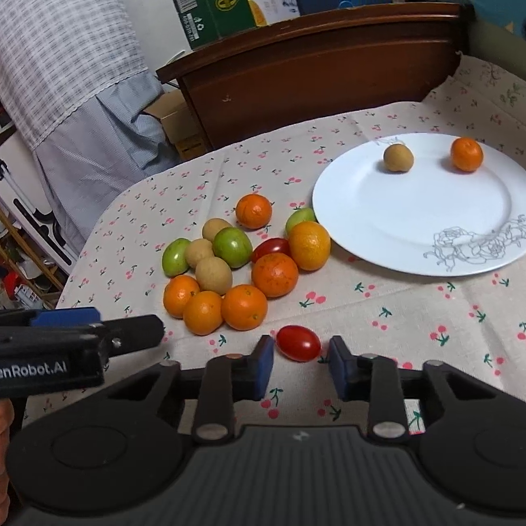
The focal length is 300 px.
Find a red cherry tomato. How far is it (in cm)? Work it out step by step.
Position in the image: (298, 342)
Edges: (298, 325), (298, 361)
Size in pixels = 361 - 325 = 36 px
Real size ≈ 2.1 cm
Depth = focal length * real size / size in pixels = 300 * 2.1 / 36 = 17.5 cm
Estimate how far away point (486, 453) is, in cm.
4.3
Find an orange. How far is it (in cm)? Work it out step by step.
Position in the image: (244, 309)
Edges: (221, 307), (267, 307)
Size in pixels = 267 - 221 = 46 px
Real size ≈ 3.0 cm
Depth = focal length * real size / size in pixels = 300 * 3.0 / 46 = 19.6 cm
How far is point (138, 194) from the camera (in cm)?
41.2
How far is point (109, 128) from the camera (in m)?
0.506
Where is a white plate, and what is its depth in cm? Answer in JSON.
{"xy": [433, 219], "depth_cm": 21.9}
